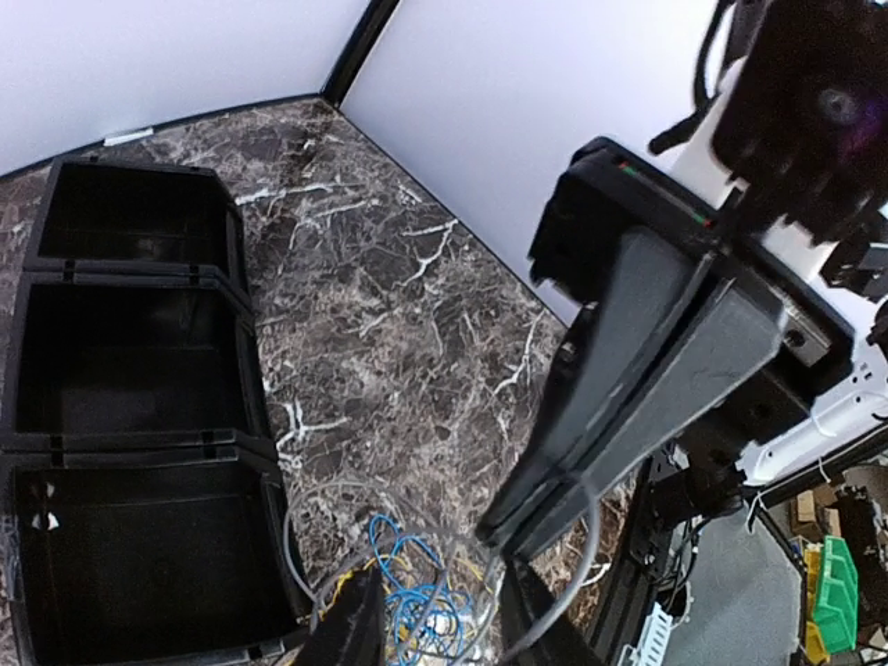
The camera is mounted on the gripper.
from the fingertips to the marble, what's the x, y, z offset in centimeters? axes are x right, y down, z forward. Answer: [-2.9, -4.1, 38.0]
